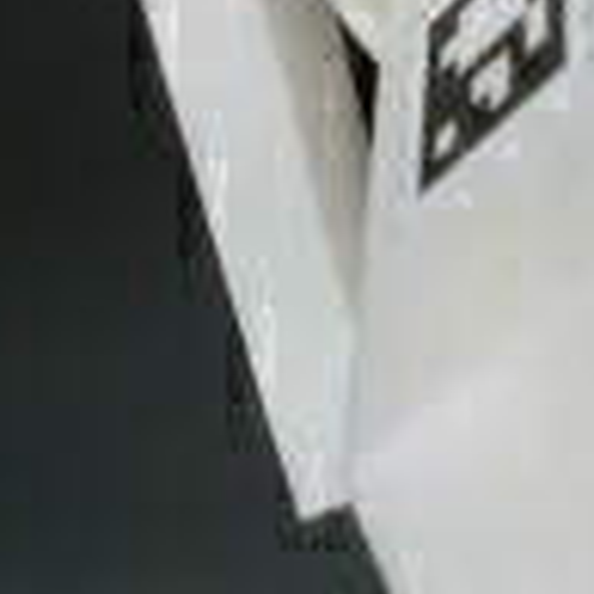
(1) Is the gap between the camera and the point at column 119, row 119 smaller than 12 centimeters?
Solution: nope
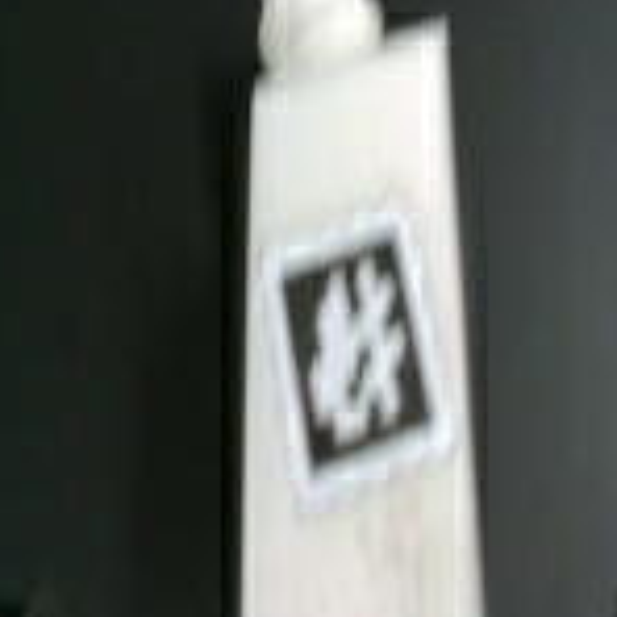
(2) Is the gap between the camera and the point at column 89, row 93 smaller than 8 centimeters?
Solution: nope
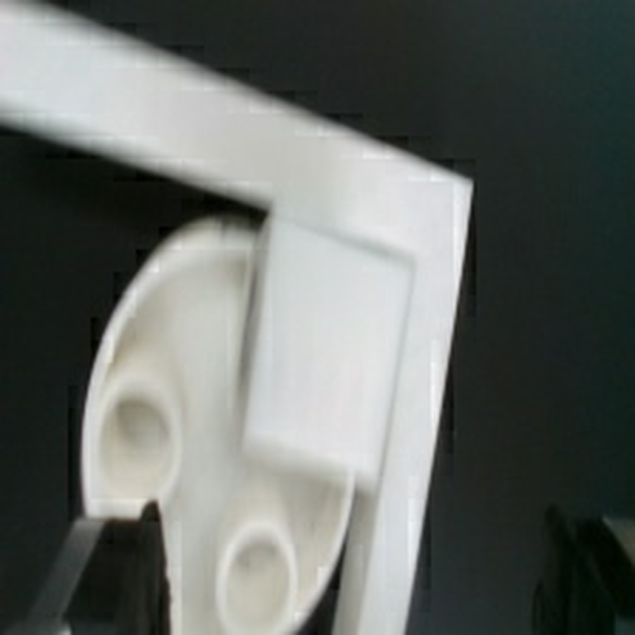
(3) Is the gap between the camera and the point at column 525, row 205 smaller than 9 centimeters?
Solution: nope
